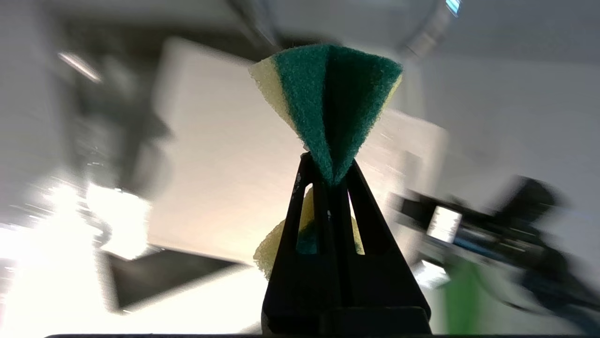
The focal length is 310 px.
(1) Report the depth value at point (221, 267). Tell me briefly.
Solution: It's roughly 0.504 metres from the lens.
